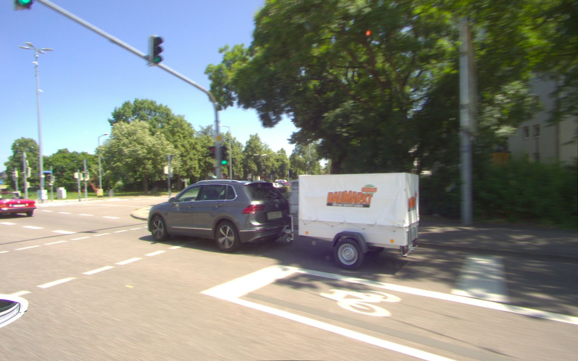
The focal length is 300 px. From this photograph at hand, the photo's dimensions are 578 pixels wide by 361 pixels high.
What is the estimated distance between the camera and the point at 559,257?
5848 millimetres

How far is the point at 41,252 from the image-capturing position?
6.92 m

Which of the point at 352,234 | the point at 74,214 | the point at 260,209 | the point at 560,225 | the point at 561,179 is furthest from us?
the point at 74,214

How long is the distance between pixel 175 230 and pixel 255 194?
273 cm

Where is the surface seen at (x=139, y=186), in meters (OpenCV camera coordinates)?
(-35.02, 0.13, 68.95)

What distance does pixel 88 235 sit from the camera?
927cm

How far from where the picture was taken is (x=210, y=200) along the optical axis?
7.23 metres

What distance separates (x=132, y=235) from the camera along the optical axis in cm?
930

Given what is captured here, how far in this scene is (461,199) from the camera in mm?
9825

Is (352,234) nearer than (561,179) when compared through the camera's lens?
Yes

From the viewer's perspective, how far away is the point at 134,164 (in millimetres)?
46101

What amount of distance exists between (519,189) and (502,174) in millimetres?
691

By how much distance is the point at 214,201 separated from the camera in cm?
710

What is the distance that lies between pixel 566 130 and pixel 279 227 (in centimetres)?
3252

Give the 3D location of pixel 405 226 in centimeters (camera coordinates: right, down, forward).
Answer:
(192, 64, 488)

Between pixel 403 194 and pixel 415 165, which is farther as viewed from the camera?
pixel 415 165

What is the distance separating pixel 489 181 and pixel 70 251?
476 inches

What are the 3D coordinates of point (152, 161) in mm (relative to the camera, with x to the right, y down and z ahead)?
(-22413, -3889, 48321)

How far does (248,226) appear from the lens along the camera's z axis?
6.39m

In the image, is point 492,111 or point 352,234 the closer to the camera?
point 352,234

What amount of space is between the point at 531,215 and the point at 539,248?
342 cm

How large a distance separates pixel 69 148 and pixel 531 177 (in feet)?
319

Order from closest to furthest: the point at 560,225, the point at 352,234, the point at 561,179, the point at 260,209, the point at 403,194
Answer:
1. the point at 403,194
2. the point at 352,234
3. the point at 260,209
4. the point at 560,225
5. the point at 561,179
